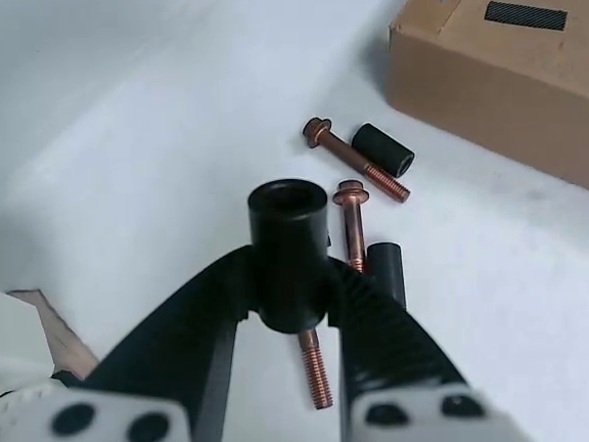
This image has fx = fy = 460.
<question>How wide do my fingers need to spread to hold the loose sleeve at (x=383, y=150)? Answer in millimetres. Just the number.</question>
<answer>18</answer>
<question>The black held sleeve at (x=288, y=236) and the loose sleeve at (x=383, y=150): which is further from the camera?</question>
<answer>loose sleeve</answer>
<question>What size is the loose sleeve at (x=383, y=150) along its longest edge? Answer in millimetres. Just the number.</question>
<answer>38</answer>
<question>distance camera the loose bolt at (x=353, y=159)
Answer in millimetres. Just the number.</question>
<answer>275</answer>
